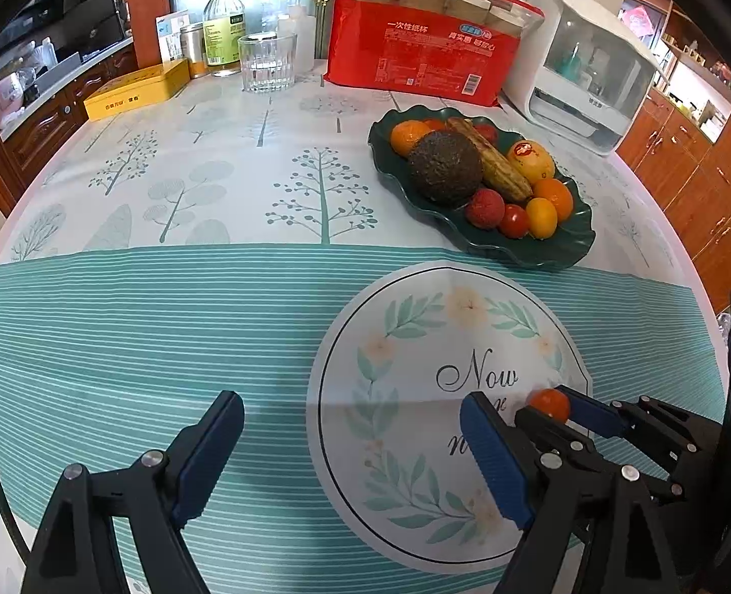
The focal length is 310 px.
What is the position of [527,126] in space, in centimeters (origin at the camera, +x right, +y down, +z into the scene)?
(28.2, -29.4, 42.4)

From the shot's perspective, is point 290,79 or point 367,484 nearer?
point 367,484

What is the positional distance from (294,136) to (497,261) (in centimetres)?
23.2

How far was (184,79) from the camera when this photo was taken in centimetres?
36.8

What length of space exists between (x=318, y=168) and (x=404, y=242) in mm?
110

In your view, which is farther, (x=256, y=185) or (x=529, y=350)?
(x=256, y=185)

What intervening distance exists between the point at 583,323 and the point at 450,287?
0.128 metres

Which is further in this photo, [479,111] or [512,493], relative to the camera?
[479,111]

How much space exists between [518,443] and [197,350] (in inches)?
6.62

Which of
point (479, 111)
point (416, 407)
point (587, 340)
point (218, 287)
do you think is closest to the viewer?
point (416, 407)

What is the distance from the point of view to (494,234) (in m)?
0.237

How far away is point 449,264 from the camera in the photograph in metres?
0.222

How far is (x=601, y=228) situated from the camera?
299 mm

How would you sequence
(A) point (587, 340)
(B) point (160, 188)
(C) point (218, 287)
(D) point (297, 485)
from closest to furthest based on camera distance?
(D) point (297, 485)
(C) point (218, 287)
(A) point (587, 340)
(B) point (160, 188)

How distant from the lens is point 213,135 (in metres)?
0.281

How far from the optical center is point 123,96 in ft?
1.003

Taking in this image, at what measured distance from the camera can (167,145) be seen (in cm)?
26.8

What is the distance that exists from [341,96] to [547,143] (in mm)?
332

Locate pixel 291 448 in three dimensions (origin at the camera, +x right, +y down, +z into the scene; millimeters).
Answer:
(-37, 77, 143)

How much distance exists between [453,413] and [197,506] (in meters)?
0.142

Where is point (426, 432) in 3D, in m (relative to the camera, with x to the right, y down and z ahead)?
(0.034, 0.074, 0.157)

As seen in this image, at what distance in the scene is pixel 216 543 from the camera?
0.352ft

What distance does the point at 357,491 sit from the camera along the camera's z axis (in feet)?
0.446
